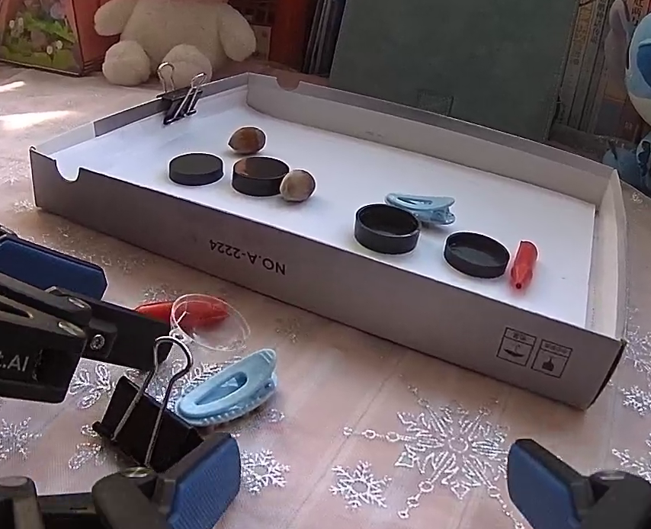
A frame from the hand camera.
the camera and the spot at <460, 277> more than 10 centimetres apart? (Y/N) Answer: Y
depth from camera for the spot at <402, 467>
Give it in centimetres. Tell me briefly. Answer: From where the picture was taken, the spot at <402, 467> is about 17.1 centimetres away.
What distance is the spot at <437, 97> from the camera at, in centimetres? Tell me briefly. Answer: Along the camera's viewing axis, the spot at <437, 97> is 49.7 centimetres out.
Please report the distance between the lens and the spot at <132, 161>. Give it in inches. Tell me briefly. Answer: In camera coordinates, the spot at <132, 161> has a depth of 13.5 inches.
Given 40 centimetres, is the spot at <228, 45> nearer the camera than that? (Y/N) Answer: N
